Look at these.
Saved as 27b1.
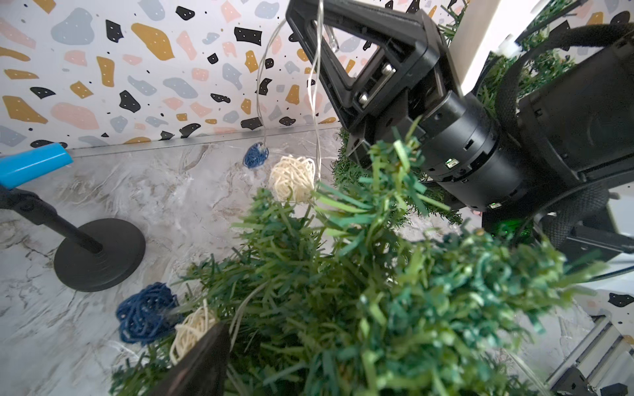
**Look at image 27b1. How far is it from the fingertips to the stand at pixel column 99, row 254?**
16.6 inches

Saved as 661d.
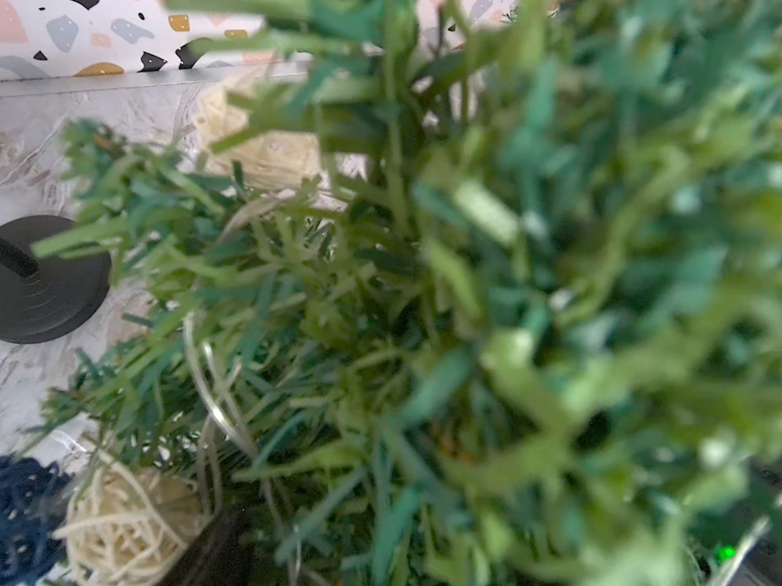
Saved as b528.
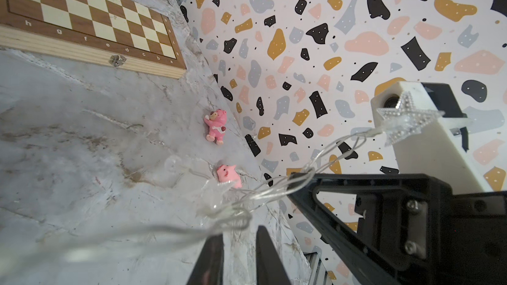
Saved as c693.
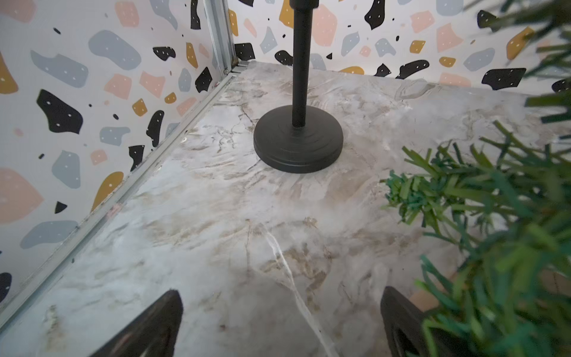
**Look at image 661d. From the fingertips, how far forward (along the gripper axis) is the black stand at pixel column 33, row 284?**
10.2 inches

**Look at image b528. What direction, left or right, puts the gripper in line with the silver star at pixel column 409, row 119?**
Right

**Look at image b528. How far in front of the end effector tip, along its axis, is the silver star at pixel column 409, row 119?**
2.6 inches

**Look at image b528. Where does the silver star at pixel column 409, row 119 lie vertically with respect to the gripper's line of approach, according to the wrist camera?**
Up 0.9 inches

